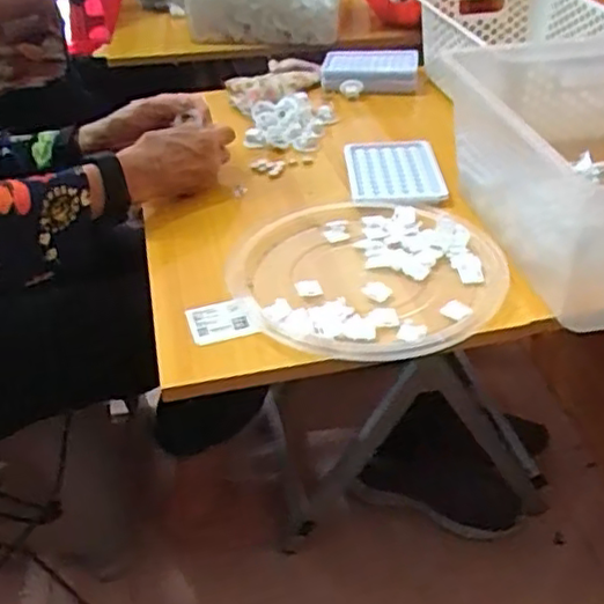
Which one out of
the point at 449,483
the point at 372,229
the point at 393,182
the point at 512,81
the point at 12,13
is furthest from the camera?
the point at 12,13

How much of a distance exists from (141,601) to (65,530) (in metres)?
0.14

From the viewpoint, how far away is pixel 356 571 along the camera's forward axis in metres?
1.05

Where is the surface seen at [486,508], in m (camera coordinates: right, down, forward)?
(0.251, 0.280, 1.031)

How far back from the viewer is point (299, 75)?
1062mm

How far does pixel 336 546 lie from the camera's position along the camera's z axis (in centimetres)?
105.2

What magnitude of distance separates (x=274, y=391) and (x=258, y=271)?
519 mm

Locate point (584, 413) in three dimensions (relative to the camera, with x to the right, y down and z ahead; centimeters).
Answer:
(43.7, 17.2, 116.5)

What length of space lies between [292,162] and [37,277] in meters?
0.32

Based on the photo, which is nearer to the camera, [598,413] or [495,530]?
[495,530]

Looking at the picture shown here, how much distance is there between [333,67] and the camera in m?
1.04

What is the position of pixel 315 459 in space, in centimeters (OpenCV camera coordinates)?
(2.0, 23.7, 113.2)

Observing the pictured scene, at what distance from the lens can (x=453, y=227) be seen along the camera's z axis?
695 mm

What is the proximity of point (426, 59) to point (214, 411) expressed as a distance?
2.025 feet

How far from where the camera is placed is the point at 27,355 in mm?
732

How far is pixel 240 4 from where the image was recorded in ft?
4.00

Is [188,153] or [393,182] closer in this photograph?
[188,153]

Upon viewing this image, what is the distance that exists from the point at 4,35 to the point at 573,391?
1085mm

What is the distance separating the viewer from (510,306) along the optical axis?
2.000 feet

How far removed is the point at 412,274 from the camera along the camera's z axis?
0.66 metres

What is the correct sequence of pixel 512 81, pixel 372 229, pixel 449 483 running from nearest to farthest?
1. pixel 372 229
2. pixel 512 81
3. pixel 449 483

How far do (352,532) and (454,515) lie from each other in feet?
0.47

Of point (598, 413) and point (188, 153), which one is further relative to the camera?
point (598, 413)
